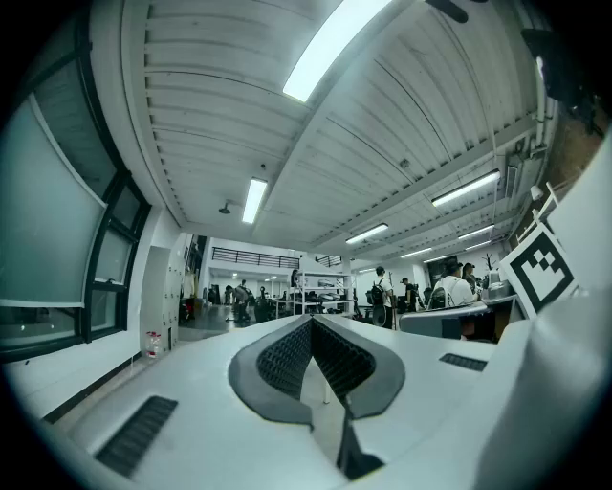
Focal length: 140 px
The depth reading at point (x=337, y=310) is 4.21 metres.
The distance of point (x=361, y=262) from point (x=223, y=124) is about 5.95 metres.
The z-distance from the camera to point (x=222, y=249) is 5.92 metres.
